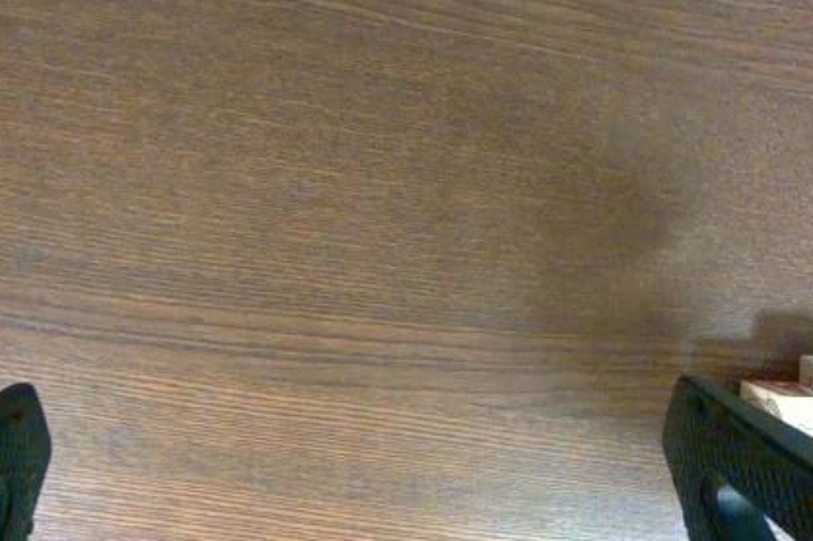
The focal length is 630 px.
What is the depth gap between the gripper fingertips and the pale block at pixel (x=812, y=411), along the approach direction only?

About 13.2 cm.

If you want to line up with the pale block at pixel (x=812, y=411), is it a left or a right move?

Confirmed: right.

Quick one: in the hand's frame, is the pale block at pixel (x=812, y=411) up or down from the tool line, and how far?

You'd move 13.2 cm down.

